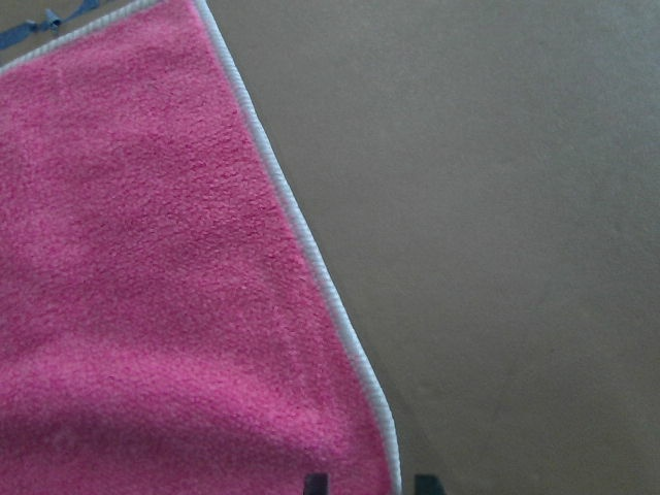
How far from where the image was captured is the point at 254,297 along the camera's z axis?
18.2cm

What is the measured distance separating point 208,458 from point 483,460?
0.095 meters

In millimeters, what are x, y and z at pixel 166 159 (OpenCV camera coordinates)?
(-70, -37, 203)

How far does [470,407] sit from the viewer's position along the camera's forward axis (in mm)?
167

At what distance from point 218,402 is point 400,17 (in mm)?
175

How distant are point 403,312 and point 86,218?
138 mm

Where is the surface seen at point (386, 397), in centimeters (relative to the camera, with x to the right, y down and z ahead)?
(2.0, 5.4, 17.1)

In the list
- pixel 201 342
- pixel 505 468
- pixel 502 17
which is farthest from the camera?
pixel 502 17

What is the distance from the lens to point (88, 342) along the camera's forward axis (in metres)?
0.187

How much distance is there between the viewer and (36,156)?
0.697 feet

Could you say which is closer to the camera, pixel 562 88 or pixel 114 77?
pixel 562 88

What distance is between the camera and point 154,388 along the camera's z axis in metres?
0.177

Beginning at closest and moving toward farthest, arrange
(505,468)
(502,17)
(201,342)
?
1. (505,468)
2. (201,342)
3. (502,17)

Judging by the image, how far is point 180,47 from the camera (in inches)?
8.54

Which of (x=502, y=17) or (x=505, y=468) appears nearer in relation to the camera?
(x=505, y=468)

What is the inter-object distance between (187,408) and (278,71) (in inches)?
5.65

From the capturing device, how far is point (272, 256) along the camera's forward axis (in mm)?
186

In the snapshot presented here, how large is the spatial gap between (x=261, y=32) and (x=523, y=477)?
0.207 meters

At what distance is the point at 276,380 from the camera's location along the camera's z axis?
6.81 inches

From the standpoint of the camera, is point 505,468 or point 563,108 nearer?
point 505,468

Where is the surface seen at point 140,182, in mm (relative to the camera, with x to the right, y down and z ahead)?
(-81, -27, 202)

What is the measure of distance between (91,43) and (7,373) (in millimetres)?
152

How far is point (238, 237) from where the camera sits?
0.622 ft
